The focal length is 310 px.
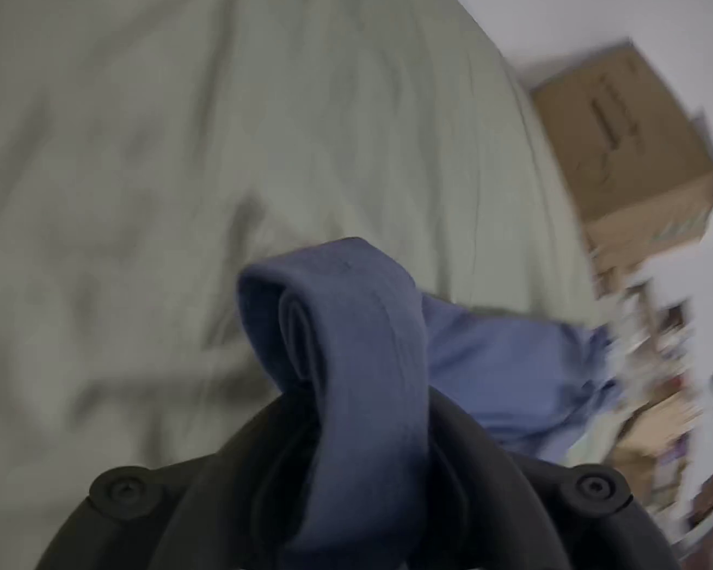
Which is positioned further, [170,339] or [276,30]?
[276,30]

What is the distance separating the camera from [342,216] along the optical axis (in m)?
0.137

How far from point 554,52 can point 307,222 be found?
1205mm

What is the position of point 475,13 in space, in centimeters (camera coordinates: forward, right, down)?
(64.0, 37.4, -81.0)

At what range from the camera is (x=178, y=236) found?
0.091 metres

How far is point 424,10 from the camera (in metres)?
0.309

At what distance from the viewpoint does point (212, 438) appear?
0.290 feet

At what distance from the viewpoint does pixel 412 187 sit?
0.581 feet

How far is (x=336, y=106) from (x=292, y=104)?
29mm

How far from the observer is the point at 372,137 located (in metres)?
0.162

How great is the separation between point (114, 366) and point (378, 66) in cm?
23.2

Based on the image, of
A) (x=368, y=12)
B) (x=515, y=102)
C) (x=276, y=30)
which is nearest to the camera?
(x=276, y=30)

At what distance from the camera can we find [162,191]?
8.8 cm

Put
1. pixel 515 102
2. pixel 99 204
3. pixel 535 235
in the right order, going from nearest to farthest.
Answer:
pixel 99 204 → pixel 535 235 → pixel 515 102

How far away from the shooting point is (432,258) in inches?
6.91

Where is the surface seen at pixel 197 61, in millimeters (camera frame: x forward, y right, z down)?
(96, -69, -93)

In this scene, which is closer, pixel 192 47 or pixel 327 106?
pixel 192 47

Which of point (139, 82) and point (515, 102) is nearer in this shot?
point (139, 82)

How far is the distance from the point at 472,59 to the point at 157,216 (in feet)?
1.706

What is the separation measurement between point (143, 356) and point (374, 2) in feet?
1.089

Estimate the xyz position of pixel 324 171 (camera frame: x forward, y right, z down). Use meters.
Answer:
(0.135, -0.015, -0.052)

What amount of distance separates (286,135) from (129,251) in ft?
0.269

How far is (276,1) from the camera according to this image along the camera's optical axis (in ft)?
0.422
